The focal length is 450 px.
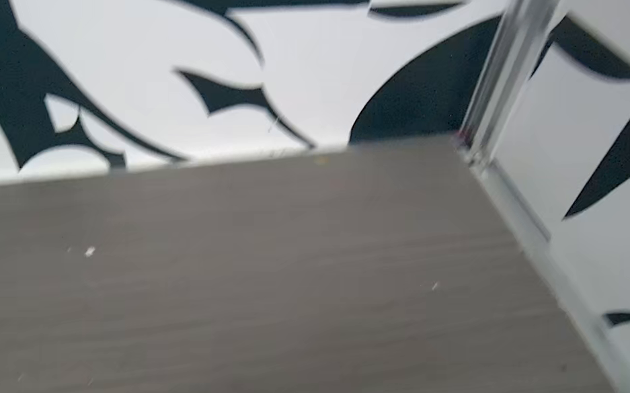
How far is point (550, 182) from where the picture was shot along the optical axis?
51.7 cm

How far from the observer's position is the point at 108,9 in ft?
1.381

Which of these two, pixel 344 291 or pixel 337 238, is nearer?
pixel 344 291

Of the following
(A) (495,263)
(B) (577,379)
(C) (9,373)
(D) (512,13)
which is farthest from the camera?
(D) (512,13)

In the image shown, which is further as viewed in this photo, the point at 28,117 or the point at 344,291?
the point at 28,117

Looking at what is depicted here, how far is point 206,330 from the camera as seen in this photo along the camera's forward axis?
0.342 meters

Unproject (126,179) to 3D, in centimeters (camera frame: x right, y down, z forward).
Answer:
(-20.4, -1.6, 46.6)

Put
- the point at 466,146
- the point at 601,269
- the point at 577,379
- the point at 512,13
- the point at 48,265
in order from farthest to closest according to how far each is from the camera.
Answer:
the point at 466,146 → the point at 512,13 → the point at 601,269 → the point at 48,265 → the point at 577,379

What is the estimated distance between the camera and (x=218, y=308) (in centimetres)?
35.9

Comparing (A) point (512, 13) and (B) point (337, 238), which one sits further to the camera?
(A) point (512, 13)

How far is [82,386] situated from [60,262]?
12.5cm

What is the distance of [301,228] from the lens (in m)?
0.437

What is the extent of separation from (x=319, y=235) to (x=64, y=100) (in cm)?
29.2

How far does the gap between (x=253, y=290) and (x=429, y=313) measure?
5.80 inches

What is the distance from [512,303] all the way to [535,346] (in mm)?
39

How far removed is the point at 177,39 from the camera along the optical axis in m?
0.454

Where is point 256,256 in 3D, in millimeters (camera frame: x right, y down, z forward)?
(-56, 53, 405)

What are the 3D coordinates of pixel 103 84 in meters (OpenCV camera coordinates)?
(-0.219, -0.105, 0.456)

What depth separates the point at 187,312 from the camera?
35.3 cm

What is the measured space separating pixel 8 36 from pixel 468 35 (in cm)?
46.0

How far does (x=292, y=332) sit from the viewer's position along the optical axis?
35.0 centimetres

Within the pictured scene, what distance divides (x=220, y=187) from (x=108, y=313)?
17.3cm

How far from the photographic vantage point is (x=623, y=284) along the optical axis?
0.435 metres
